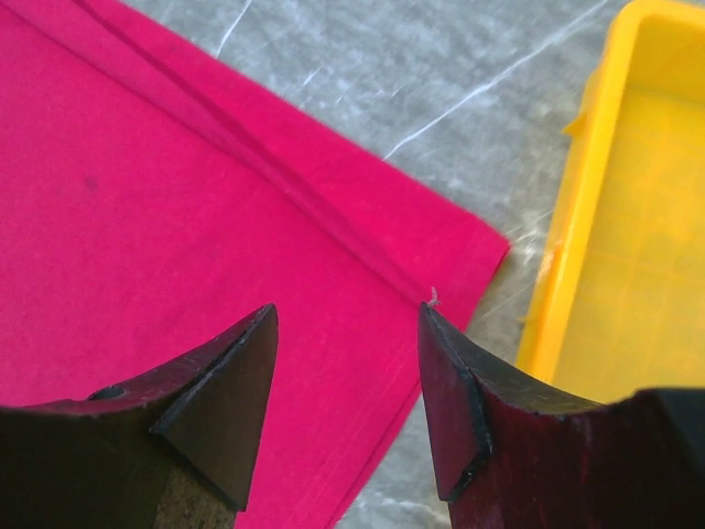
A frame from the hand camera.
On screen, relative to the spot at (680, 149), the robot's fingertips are lower.
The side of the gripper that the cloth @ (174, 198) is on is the left.
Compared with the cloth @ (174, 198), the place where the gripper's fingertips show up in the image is lower.
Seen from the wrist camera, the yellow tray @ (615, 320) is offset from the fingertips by 6.7 inches right.
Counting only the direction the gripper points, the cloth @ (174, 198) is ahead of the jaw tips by 5.2 inches.
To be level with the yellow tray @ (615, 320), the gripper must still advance 2.7 inches.
